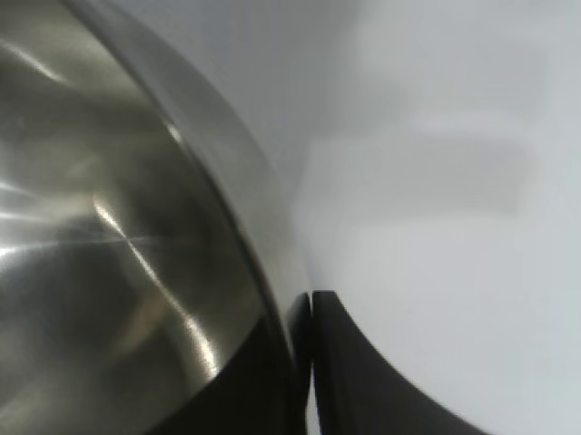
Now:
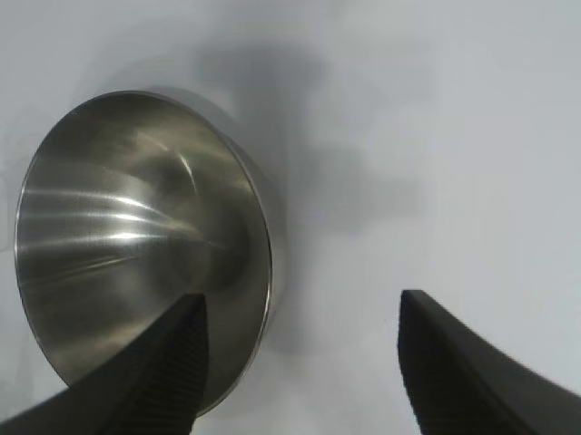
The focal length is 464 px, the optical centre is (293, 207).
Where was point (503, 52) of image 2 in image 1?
out of view
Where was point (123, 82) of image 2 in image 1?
out of view
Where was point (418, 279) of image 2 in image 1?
[378, 278]
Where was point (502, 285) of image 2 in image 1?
[489, 296]
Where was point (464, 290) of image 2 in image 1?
[437, 297]
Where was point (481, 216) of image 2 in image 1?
[468, 198]
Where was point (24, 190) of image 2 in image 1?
out of view
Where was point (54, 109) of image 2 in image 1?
out of view
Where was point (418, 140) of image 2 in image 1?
[387, 84]
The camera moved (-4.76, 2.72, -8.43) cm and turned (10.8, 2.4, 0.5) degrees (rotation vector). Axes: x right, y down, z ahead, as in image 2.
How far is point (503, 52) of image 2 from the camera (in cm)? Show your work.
Match in image 1: out of view, so can't triangulate
Depth by eye: about 27.7 cm
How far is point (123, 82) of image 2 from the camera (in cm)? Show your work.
Match in image 1: out of view, so can't triangulate
Depth by eye: about 37.4 cm
